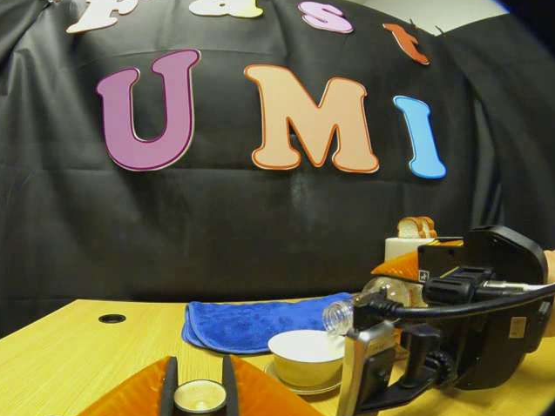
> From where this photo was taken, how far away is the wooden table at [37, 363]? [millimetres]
From the lens, the wooden table at [37, 363] is about 184 millimetres away.
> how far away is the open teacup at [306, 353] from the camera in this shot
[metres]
The open teacup at [306, 353] appears at a camera distance of 0.230 metres.
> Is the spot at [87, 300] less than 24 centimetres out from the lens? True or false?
false
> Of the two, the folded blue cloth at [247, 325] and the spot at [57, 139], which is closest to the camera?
In this photo, of the folded blue cloth at [247, 325] and the spot at [57, 139], the one closer to the camera is the folded blue cloth at [247, 325].
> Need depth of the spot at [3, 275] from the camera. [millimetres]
The depth of the spot at [3, 275] is 374 millimetres.
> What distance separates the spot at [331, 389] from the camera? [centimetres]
Looking through the camera, the spot at [331, 389] is about 21.9 centimetres away.
